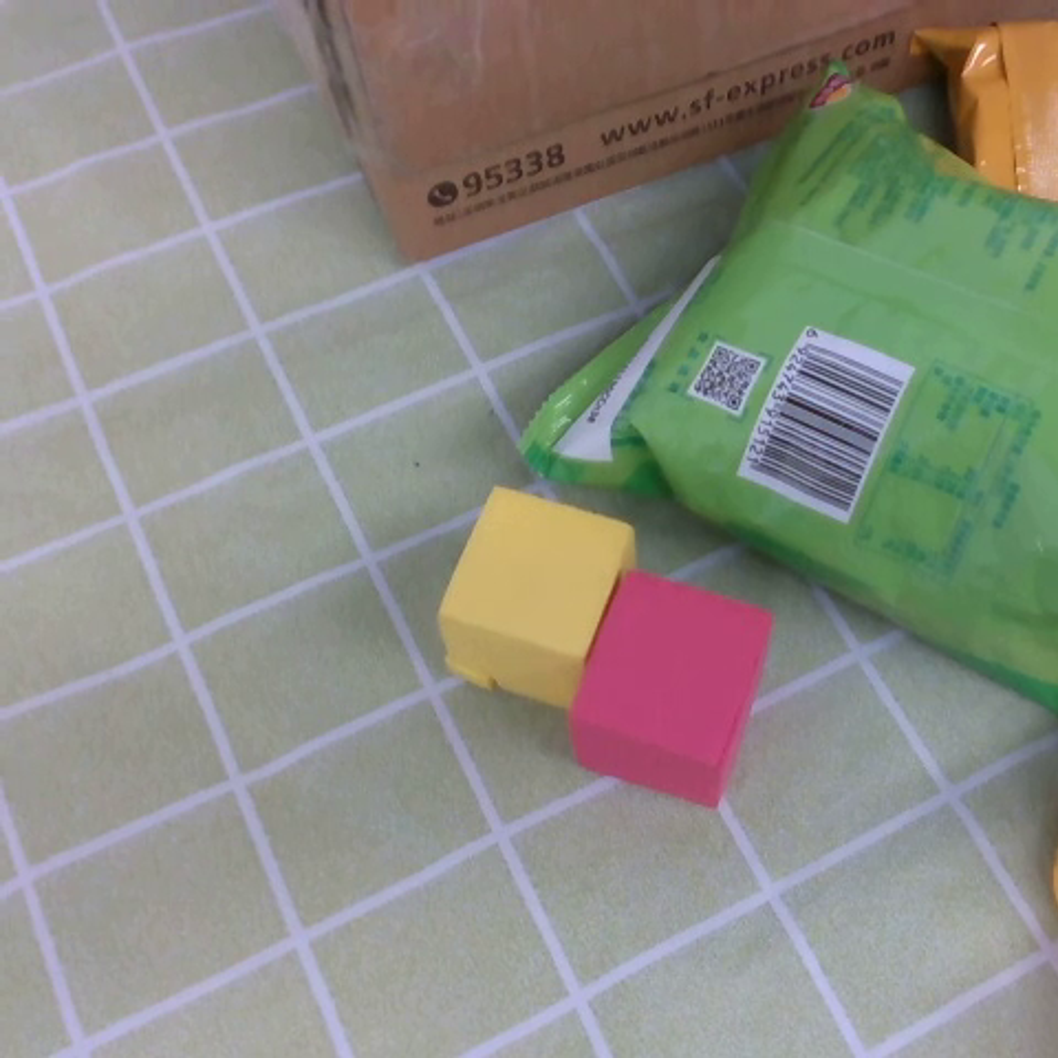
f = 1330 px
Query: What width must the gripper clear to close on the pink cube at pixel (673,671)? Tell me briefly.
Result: roughly 3.8 centimetres
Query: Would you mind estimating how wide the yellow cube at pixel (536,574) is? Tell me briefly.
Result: Looks like 3.6 centimetres.
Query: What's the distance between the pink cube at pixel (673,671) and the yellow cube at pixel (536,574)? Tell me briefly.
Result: That's roughly 4.0 centimetres.
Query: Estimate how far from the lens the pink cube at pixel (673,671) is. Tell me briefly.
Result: It's about 29.6 centimetres away.
